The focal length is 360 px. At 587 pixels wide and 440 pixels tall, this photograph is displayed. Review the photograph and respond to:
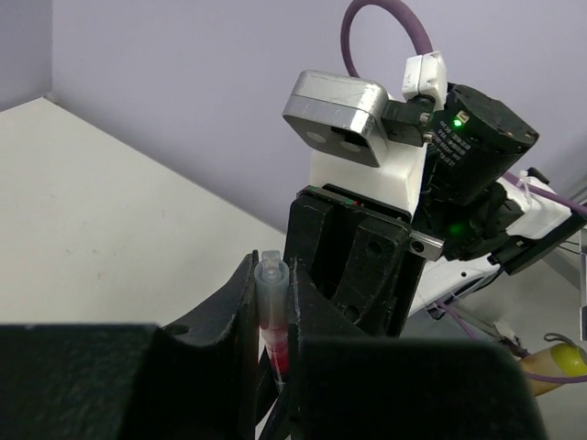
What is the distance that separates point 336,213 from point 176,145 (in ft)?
2.268

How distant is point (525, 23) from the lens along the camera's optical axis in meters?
0.505

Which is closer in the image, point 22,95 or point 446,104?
point 446,104

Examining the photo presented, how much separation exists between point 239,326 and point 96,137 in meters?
0.800

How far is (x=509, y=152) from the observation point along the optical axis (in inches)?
7.77

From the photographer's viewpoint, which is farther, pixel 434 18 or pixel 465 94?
pixel 434 18

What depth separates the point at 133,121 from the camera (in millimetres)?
784

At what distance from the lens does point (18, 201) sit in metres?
0.573

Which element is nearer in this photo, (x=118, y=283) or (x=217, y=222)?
(x=118, y=283)

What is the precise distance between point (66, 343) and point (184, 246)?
65.5cm

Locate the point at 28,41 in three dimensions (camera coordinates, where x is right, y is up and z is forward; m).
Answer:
(-0.494, 0.339, 0.667)

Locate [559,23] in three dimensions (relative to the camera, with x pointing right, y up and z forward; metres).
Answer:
(0.373, 0.279, 0.498)

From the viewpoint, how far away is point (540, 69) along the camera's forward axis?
0.532 metres

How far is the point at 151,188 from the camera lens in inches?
28.39

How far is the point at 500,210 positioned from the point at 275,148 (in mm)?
526

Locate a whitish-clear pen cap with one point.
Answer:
(271, 286)

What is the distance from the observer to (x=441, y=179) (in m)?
0.220

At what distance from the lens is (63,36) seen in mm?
707

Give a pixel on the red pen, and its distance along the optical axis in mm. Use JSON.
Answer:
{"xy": [278, 353], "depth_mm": 150}
